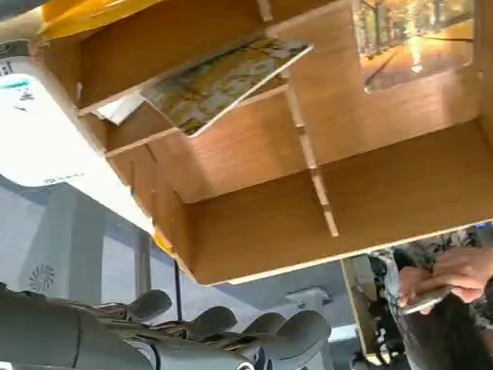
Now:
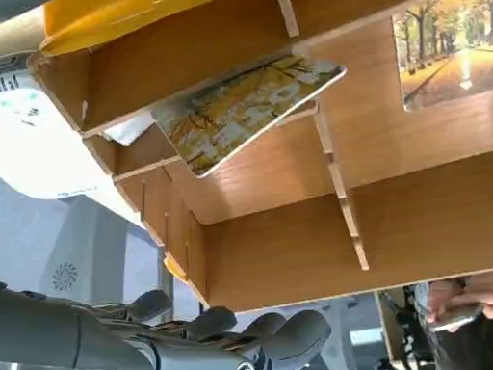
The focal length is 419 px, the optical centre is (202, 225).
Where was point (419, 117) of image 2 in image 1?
[378, 98]
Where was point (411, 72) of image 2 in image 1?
[370, 58]
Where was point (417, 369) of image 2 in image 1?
[389, 360]
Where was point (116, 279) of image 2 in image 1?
[94, 280]
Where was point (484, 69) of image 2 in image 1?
[431, 55]
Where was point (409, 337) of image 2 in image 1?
[382, 329]
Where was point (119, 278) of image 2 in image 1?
[97, 279]
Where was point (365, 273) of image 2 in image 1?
[335, 240]
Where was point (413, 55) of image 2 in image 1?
[371, 42]
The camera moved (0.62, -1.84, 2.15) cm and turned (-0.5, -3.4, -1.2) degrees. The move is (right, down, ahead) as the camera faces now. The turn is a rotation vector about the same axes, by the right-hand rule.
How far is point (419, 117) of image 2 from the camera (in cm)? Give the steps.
Same point in image 1: (378, 98)
Lens distortion: small
With the camera's turn undone = (378, 98) rotated by (0.5, 3.4, 1.2) degrees = (411, 95)
Disparity in y = 95 - 117 = -22 px
Pixels from centre = 95 - 225 = -130 px
Depth = (focal length * move down - pixels from centre * move ahead) / disparity = (419 * (-1.84) - (-130) * 2.15) / (-22) = (-770.96 - (-279.5)) / (-22) = -491.46 / (-22) = 22.3 cm
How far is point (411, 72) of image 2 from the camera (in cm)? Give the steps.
Same point in image 1: (370, 58)
Lens distortion: small
With the camera's turn undone = (370, 58) rotated by (0.5, 3.4, 1.2) degrees = (404, 53)
Disparity in y = 53 - 72 = -19 px
Pixels from centre = 53 - 225 = -172 px
Depth = (focal length * move down - pixels from centre * move ahead) / disparity = (419 * (-1.84) - (-172) * 2.15) / (-19) = (-770.96 - (-369.8)) / (-19) = -401.16 / (-19) = 21.1 cm
